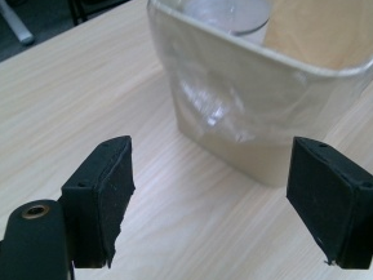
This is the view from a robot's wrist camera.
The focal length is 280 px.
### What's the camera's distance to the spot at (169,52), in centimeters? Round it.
21 cm

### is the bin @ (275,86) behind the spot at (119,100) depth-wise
No

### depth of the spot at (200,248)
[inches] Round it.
9 in

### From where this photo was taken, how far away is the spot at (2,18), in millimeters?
1683 mm

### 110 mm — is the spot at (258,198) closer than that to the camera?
No

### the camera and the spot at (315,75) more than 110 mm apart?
Yes

